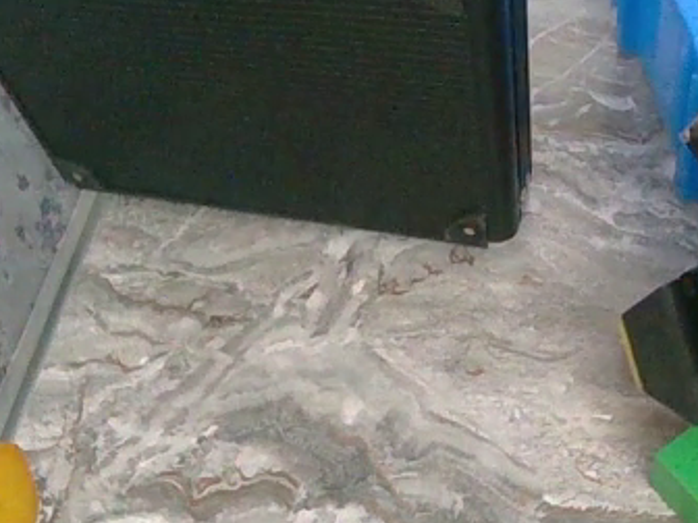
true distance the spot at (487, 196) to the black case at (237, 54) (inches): 5.6
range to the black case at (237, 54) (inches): 15.2
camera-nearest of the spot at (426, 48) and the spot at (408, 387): spot at (426, 48)
